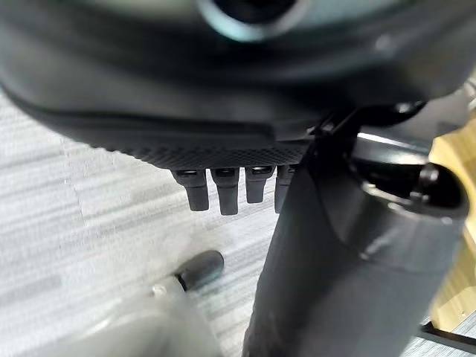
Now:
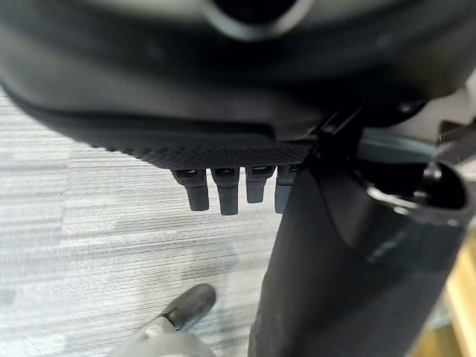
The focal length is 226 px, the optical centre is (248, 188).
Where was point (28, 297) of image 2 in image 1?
[72, 278]
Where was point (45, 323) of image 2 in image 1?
[97, 296]
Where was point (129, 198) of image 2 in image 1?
[135, 167]
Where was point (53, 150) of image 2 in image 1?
[43, 138]
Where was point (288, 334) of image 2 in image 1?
on the gripper
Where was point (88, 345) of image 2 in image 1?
[143, 302]
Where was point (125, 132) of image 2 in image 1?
on the gripper
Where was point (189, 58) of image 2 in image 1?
on the gripper
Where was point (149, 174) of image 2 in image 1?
hidden
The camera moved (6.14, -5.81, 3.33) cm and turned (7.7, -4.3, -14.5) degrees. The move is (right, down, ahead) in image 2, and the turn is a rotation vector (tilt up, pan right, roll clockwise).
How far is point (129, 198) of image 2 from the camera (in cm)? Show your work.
Match in image 1: (135, 167)
Lens distortion: small
Without the rotation = (135, 167) rotated by (-7.7, 4.3, 14.5) degrees = (161, 173)
Parallax in x = 161 - 129 = 32 px
Pixels from centre = 161 - 248 = -87 px
Depth = (focal length * move right - pixels from centre * move ahead) / parallax = (226 * 6.14 - (-87) * 3.33) / 32 = (1387.64 - (-289.71)) / 32 = 1677.35 / 32 = 52.4 cm
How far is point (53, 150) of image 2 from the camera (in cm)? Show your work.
Match in image 1: (43, 138)
Lens distortion: small
Without the rotation = (43, 138) rotated by (-7.7, 4.3, 14.5) degrees = (91, 128)
Parallax in x = 91 - 53 = 38 px
Pixels from centre = 91 - 248 = -157 px
Depth = (focal length * move right - pixels from centre * move ahead) / parallax = (226 * 6.14 - (-157) * 3.33) / 38 = (1387.64 - (-522.81)) / 38 = 1910.45 / 38 = 50.3 cm
